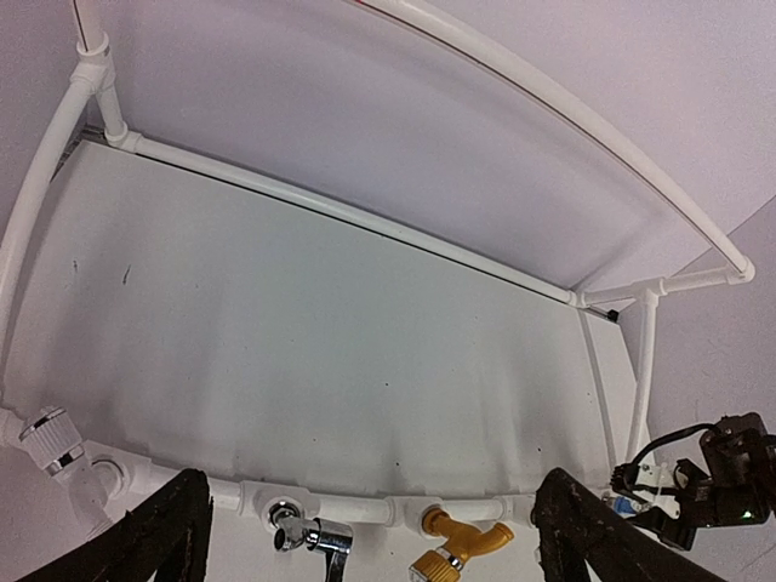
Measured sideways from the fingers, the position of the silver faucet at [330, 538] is 0.037m left.
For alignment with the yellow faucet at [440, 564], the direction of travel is right.
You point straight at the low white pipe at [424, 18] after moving 0.031m right and 0.146m up.
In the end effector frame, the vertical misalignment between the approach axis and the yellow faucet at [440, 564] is 0.237m down.
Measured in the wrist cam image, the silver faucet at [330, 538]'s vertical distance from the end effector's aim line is 0.209m down.
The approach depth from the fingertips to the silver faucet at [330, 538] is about 0.102m.
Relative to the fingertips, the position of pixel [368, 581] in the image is lower.
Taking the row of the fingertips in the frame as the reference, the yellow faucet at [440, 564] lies below it.
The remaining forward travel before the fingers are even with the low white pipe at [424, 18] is 0.232m.
